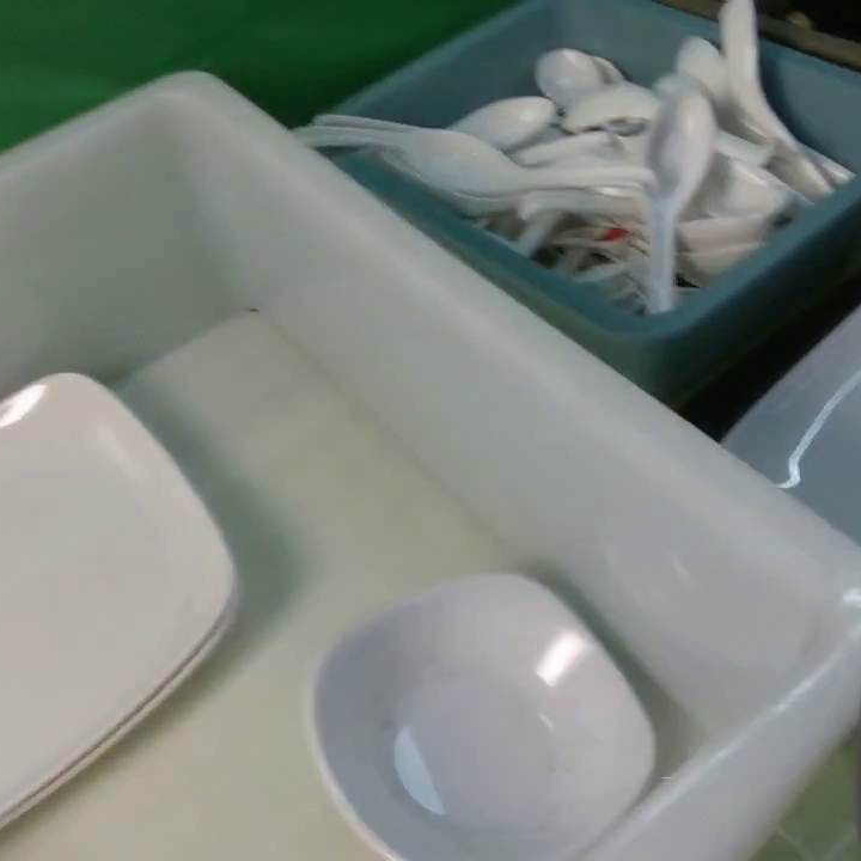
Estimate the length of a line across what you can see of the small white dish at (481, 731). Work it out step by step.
Physical span ≈ 12.6 cm
Edge pixels: (345, 812), (608, 658)
Span in the image = √((608 − 345)² + (812 − 658)²) = 305 px
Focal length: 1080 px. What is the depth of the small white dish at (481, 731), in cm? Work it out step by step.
Depth = focal length × physical span ÷ span in the image = 1080 × 12.6 ÷ 305 = 44.6 cm
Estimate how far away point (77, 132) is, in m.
0.578
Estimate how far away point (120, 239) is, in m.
0.610
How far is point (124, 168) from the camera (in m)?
0.591
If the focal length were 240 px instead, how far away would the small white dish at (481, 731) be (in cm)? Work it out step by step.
Depth = focal length × physical span ÷ span in the image = 240 × 12.6 ÷ 305 = 9.9 cm
